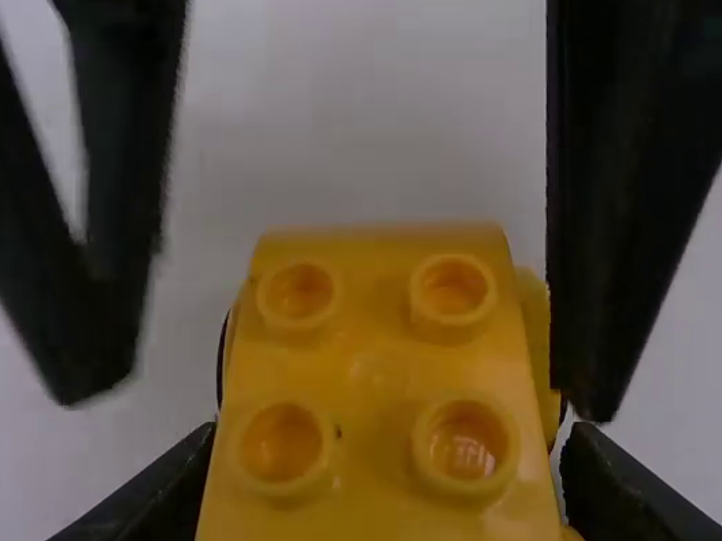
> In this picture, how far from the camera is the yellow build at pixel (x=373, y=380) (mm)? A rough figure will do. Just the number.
59
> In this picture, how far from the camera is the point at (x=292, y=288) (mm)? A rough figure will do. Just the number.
66
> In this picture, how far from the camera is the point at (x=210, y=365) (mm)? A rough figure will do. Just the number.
122
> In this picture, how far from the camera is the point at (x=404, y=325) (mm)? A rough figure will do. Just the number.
63
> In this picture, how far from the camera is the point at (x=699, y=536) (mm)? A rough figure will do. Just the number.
57
